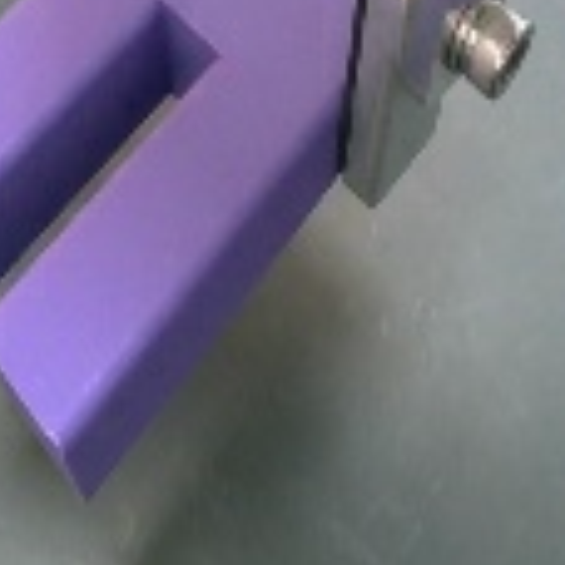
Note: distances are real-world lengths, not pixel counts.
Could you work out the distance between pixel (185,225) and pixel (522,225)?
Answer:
approx 0.119 m
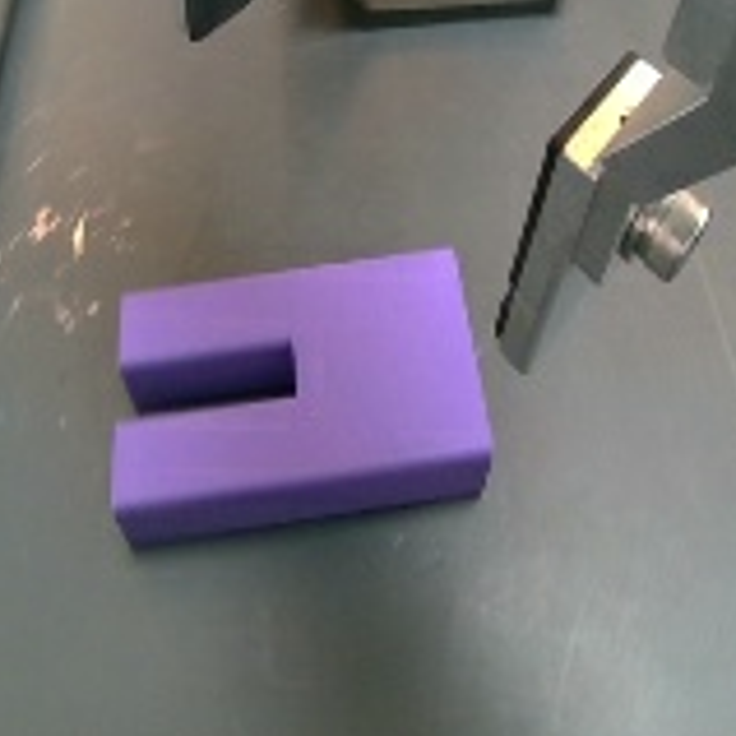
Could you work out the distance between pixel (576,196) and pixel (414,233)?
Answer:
approx 0.139 m
